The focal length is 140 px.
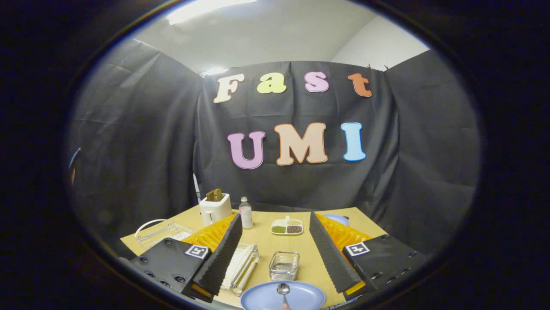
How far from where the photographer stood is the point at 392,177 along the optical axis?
785mm

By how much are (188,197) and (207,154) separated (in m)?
0.463

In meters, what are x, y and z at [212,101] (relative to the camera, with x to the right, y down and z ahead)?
(-0.594, -0.613, 1.074)

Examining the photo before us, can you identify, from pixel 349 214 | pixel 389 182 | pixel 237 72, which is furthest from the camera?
pixel 237 72

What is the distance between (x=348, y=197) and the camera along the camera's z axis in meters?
0.847

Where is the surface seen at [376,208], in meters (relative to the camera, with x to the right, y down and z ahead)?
(0.736, 0.403, 0.794)

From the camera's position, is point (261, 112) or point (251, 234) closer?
point (251, 234)

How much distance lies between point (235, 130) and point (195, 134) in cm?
42.3

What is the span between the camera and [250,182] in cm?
101.1

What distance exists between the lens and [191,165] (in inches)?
41.56

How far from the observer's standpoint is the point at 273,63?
991 mm

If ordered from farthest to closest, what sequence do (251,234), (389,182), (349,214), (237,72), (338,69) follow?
(237,72) → (338,69) → (389,182) → (349,214) → (251,234)

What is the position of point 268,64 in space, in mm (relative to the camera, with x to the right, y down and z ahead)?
(-80, -1016, 998)

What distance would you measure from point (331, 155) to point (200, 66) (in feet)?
5.833

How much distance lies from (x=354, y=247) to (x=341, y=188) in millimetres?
906

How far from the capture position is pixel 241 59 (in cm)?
123.5

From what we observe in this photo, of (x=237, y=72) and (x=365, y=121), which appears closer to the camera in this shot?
(x=365, y=121)

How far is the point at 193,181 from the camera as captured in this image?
1.068 metres

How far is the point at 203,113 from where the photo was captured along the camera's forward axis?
1.070 metres

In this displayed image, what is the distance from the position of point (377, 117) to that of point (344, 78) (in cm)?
46.1

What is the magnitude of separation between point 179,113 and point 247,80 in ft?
2.195

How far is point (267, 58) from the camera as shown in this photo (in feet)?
4.203

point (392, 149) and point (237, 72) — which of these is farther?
point (237, 72)
